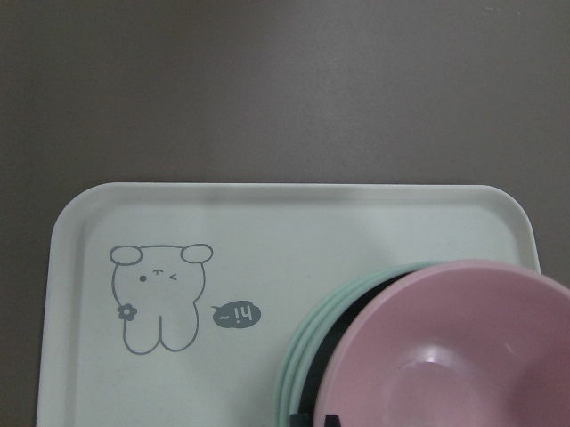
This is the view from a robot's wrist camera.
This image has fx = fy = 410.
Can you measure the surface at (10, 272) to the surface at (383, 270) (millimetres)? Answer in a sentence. The surface at (10, 272) and the surface at (383, 270) are 222 millimetres apart.
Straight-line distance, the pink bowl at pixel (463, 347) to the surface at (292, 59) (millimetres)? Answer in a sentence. The pink bowl at pixel (463, 347) and the surface at (292, 59) are 220 millimetres apart.
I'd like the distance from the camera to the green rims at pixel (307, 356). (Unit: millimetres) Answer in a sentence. The green rims at pixel (307, 356) has a depth from the camera of 192 millimetres.
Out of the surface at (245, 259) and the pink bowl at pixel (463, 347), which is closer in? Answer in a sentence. For the surface at (245, 259) versus the pink bowl at pixel (463, 347), closer to the camera is the pink bowl at pixel (463, 347).
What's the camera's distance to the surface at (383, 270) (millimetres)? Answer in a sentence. From the lens, the surface at (383, 270) is about 266 millimetres away.
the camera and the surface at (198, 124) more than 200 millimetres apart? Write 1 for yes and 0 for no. 1
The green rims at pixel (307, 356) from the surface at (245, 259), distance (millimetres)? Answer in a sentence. The actual distance between the green rims at pixel (307, 356) and the surface at (245, 259) is close to 84 millimetres.
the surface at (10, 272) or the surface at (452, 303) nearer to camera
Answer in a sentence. Of the surface at (10, 272) and the surface at (452, 303), the one in front from the camera's view is the surface at (452, 303).
